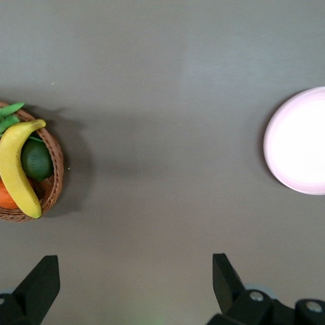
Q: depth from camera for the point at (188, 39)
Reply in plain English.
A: Looks like 478 mm.
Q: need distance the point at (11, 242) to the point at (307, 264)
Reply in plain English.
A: Looks like 687 mm.
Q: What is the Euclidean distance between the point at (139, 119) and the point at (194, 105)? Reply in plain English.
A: About 111 mm, straight-line.
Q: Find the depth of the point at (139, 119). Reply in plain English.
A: Depth: 524 mm.
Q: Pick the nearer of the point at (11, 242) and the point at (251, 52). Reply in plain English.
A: The point at (251, 52), I think.
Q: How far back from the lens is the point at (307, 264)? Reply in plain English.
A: The depth is 564 mm.
